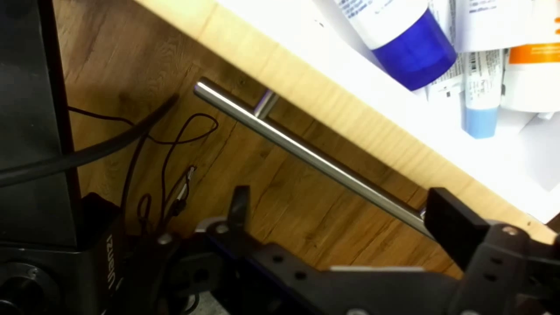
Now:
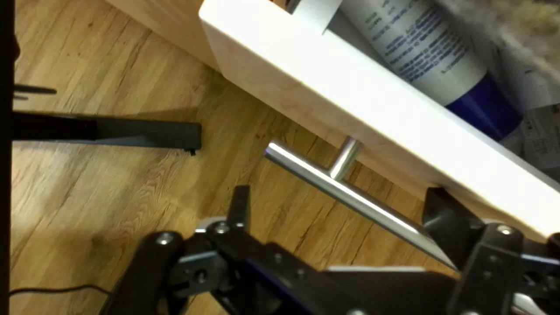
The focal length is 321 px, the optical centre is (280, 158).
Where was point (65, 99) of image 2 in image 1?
out of view
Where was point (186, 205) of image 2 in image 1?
[208, 66]
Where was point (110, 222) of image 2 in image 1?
[135, 80]
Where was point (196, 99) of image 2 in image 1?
out of view
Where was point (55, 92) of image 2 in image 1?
out of view
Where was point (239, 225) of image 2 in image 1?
on the gripper
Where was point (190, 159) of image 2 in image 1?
hidden
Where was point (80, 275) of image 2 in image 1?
[112, 130]
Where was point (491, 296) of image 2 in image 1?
on the gripper
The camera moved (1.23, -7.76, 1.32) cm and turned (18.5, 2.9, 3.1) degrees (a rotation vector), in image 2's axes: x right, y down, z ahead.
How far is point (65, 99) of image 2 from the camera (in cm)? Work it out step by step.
Same point in image 1: out of view, so can't triangulate
Depth by eye ≈ 85.2 cm
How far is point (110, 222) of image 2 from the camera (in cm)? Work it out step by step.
Same point in image 1: (135, 80)
Lens distortion: small
With the camera's turn undone = (135, 80) rotated by (-18.5, -2.9, -3.1) degrees = (117, 193)
Parallax in y = 193 - 222 = -29 px
Pixels from centre = 193 - 158 = 35 px
Depth = (focal length × move down - pixels from centre × move ahead) / parallax = (321 × (-7.76) - 35 × 1.32) / (-29) = (-2490.96 - 46.2) / (-29) = -2537.16 / (-29) = 87.5 cm
